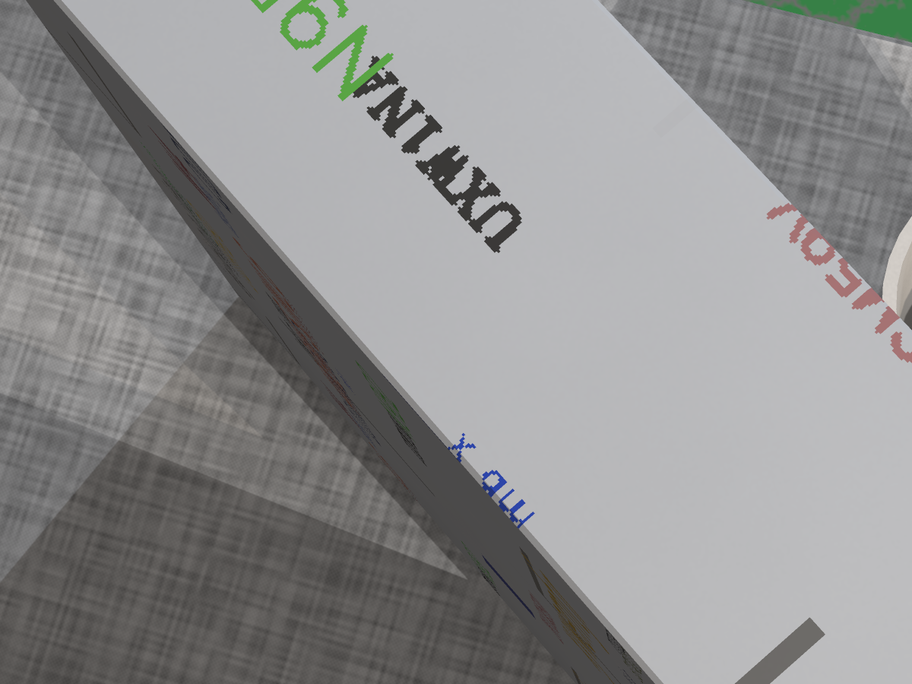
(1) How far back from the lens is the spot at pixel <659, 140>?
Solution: 33.2 cm
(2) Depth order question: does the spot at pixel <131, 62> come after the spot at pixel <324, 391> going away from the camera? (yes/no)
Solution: No
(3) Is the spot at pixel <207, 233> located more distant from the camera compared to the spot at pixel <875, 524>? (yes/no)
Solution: Yes
